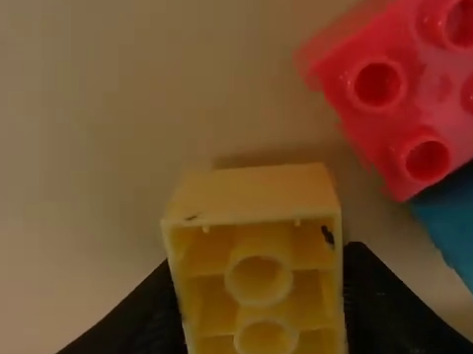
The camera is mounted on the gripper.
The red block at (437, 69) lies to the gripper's right.
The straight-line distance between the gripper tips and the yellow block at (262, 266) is 2.1 cm.
